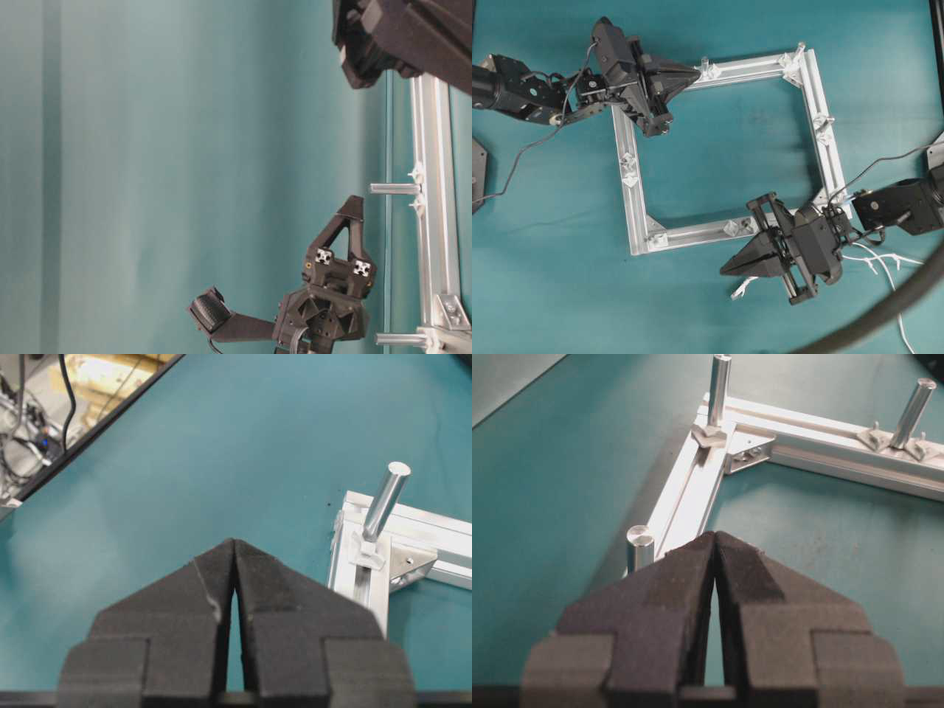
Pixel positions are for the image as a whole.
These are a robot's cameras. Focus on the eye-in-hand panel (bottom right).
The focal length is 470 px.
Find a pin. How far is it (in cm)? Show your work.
Position in the image: (640, 547)
Endpoints: (627, 549), (653, 549)
Apparent size = 653 - 627 = 26 px
Real size ~ 1.1 cm
Depth = focal length * real size / apparent size = 470 * 1.1 / 26 = 19.9 cm
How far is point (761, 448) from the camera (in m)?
0.35
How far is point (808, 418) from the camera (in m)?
0.36
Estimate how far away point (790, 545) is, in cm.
30.9
